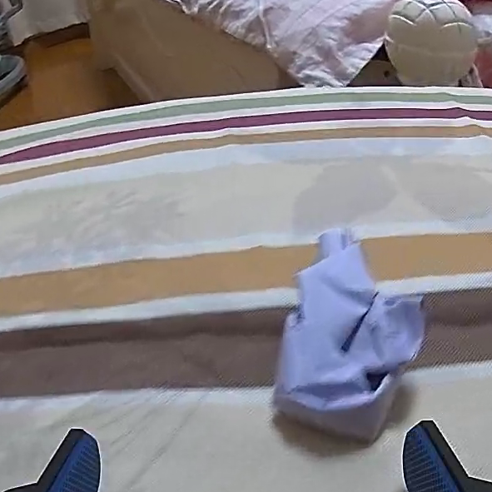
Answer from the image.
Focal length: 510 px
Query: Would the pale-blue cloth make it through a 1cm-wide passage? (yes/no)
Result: no
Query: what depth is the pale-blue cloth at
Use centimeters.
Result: about 13.6cm
